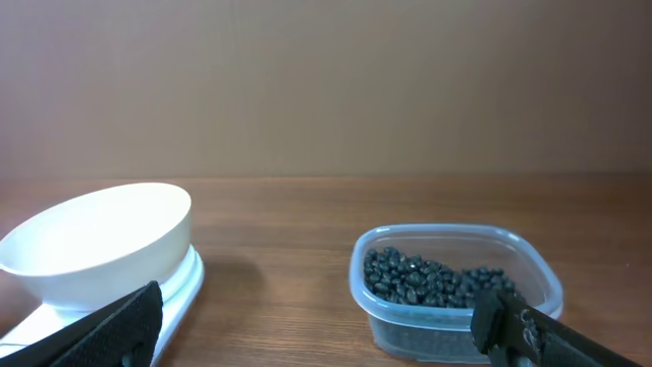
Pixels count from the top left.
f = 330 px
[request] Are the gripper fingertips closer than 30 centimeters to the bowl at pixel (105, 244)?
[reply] No
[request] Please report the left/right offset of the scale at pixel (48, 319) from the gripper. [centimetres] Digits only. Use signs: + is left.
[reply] 27
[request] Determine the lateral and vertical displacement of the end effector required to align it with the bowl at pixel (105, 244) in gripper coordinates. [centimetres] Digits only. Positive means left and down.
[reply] 25, 15
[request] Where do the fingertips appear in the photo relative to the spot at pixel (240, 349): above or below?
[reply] Above
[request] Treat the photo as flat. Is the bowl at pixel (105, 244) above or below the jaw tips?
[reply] Above
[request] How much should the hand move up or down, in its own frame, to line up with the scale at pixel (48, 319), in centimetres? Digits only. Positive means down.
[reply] 18
